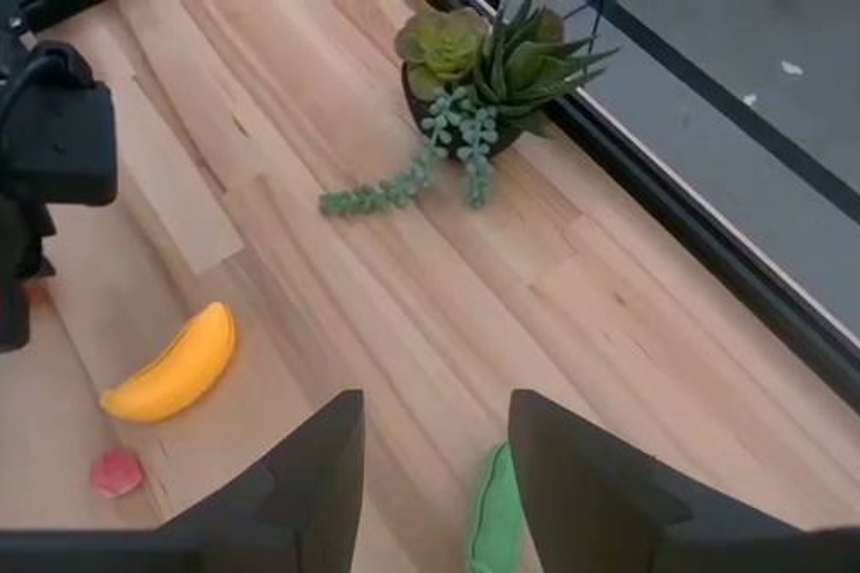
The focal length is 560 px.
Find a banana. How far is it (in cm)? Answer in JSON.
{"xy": [165, 386], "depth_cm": 33.3}
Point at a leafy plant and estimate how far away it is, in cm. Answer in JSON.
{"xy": [536, 67], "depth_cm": 33.2}
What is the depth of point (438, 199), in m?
0.413
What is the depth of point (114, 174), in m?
0.272
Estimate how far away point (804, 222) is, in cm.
136.3
